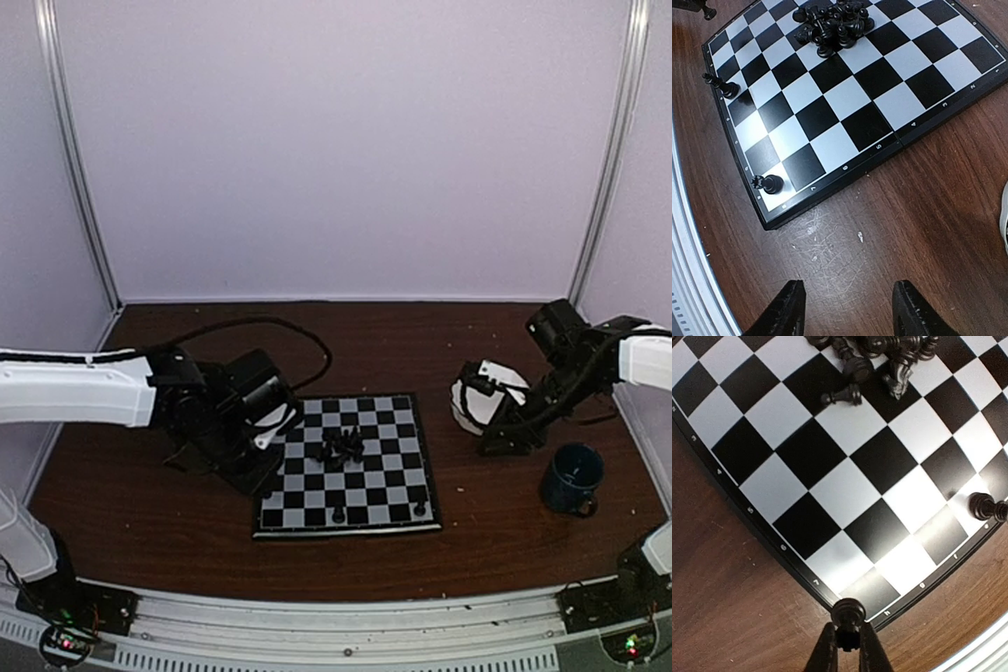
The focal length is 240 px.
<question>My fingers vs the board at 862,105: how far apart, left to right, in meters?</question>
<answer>0.013m to the right</answer>
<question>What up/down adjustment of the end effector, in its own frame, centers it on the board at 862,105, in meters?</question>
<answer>0.056m up</answer>
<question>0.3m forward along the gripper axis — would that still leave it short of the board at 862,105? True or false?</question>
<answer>false</answer>
